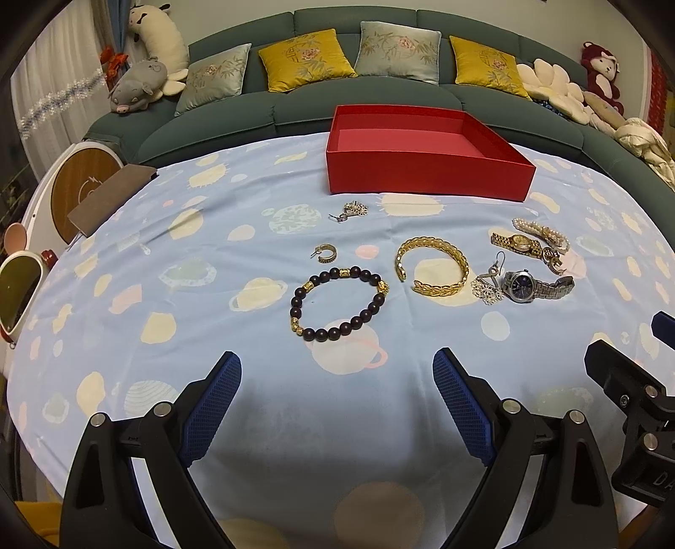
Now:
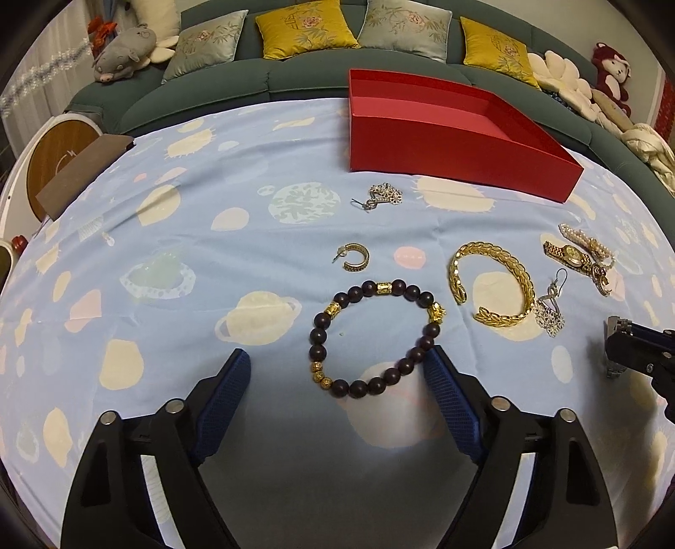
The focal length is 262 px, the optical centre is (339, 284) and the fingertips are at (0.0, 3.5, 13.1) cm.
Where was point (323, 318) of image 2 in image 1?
[300, 290]
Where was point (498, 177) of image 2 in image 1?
[456, 187]
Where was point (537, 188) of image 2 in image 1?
[494, 192]
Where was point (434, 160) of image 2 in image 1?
[399, 180]
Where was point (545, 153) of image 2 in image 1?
[502, 162]
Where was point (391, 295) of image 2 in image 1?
[350, 277]
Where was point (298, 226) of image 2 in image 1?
[289, 235]
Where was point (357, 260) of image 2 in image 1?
[328, 255]
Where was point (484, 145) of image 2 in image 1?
[443, 162]
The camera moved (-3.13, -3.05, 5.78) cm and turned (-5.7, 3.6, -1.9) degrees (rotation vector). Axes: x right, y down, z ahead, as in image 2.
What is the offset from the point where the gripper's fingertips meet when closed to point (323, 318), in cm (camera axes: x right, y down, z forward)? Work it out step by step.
In image 1: (300, 290)
Lens distortion: small
Corrected for the turn = (300, 290) rotated by (5.7, -3.6, 1.9) degrees = (283, 262)
Disparity in y = 262 - 318 = -56 px
Pixels from centre = 262 - 284 = -22 px
Depth = (focal length · move down - pixels from centre · move ahead) / disparity = (262 · (-3.05) - (-22) · 5.78) / (-56) = (-799.1 - (-127.16)) / (-56) = -671.94 / (-56) = 12.0 cm
Right of the camera = (x - centre x) · depth / focal length = (323 - 339) · 12.0 / 262 = -0.7 cm
Down from the camera = (y - centre y) · depth / focal length = (318 - 284) · 12.0 / 262 = 1.6 cm
From the fingertips = (right, down, depth) - fingertips = (-0.7, 1.6, 12.0) - (0.0, 3.5, 13.1) = (-0.7, -1.9, -1.1) cm
Would closing now pinch that exact spot? no
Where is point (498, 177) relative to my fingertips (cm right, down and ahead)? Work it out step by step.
In image 1: (456, 187)
Lens distortion: too large to triangulate
Depth by eye ≈ 18.8 cm
Right of the camera ≈ 14.2 cm
Down from the camera ≈ -9.5 cm
From the fingertips = (right, down, depth) - fingertips = (14.2, -9.5, 18.8) - (0.0, 3.5, 13.1) = (14.2, -13.0, 5.7) cm
Would closing now pinch that exact spot? no
